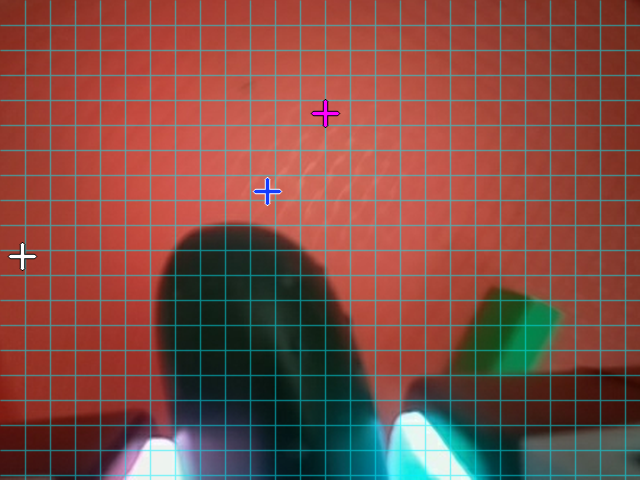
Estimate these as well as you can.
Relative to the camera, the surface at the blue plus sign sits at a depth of 174 mm.
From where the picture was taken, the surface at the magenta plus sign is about 176 mm away.
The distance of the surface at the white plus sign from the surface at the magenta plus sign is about 122 mm.
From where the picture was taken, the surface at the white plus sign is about 164 mm away.
